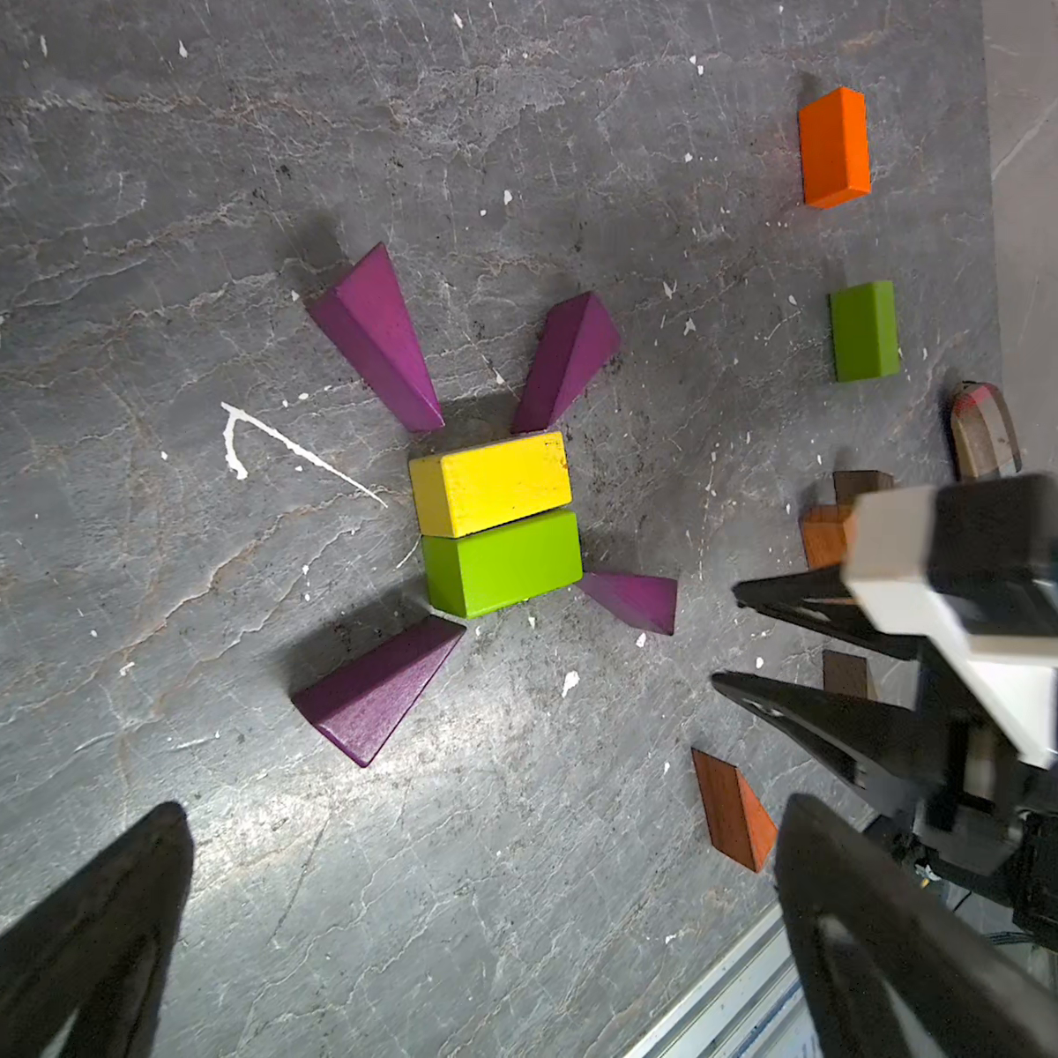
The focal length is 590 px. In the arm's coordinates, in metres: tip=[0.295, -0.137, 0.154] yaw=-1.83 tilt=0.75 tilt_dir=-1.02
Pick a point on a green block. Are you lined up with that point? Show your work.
Green block: pixel (495, 567)
Going straight down, the gripper lands at: (273, 675)
Gap right in the image ≈ 0.075 m
Gap up in the image ≈ 0.036 m
Image right, in the arm's axes = (cos(yaw), sin(yaw)) = (cos(-1.83), sin(-1.83)) = (-0.256, -0.967)
Image up, in the arm's axes = (-sin(yaw), cos(yaw)) = (0.967, -0.256)
Move = gap right × image right + gap up × image up = 0.075 × (-0.256, -0.967) + 0.036 × (0.967, -0.256) = (0.016, -0.082) m
Target = tip + move = (0.295, -0.137) + (0.016, -0.082) = (0.311, -0.219) m
Distance to move = √(0.016² + (-0.082)²) = 0.084 m
Lined up (within 0.02 m)? 0.084 ≥ 0.02, so no
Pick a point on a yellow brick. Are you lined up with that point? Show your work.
Yellow brick: pixel (483, 487)
Going straight down, the gripper lands at: (273, 675)
Gap right in the image ≈ 0.069 m
Gap up in the image ≈ 0.064 m
Image right, in the arm's axes = (cos(yaw), sin(yaw)) = (cos(-1.83), sin(-1.83)) = (-0.256, -0.967)
Image up, in the arm's axes = (-sin(yaw), cos(yaw)) = (0.967, -0.256)
Move = gap right × image right + gap up × image up = 0.069 × (-0.256, -0.967) + 0.064 × (0.967, -0.256) = (0.044, -0.083) m
Target = tip + move = (0.295, -0.137) + (0.044, -0.083) = (0.339, -0.220) m
Distance to move = √(0.044² + (-0.083)²) = 0.094 m
Lined up (within 0.02 m)? 0.094 ≥ 0.02, so no
